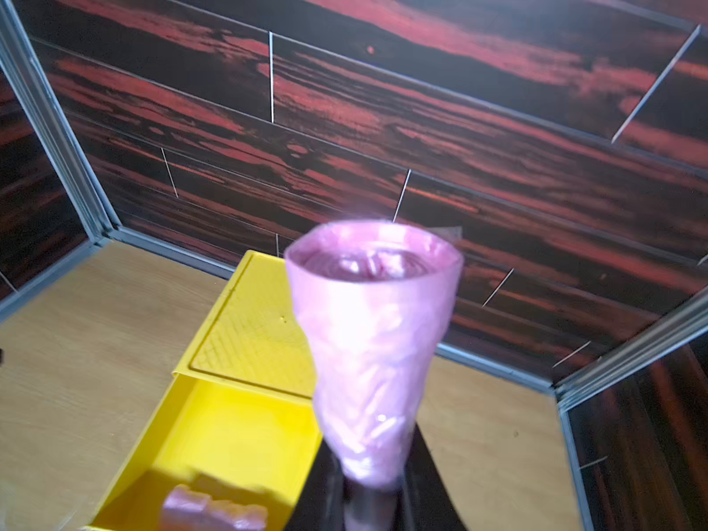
Of the pair the spot at (469, 52) and the spot at (154, 176), the one farther out is the spot at (154, 176).
The spot at (159, 209) lies at roughly 0.690 m from the camera.
The distance from the spot at (154, 176) to the spot at (673, 185) is 0.870 m.
Measured from the camera, the spot at (673, 185) is 0.371 m away.
From where the picture was taken, the spot at (643, 400) is about 0.524 m away.
In this image, the depth of the spot at (211, 374) is roughly 0.354 m.
Straight-line distance, the spot at (679, 400) to the spot at (159, 209): 1.048 m.
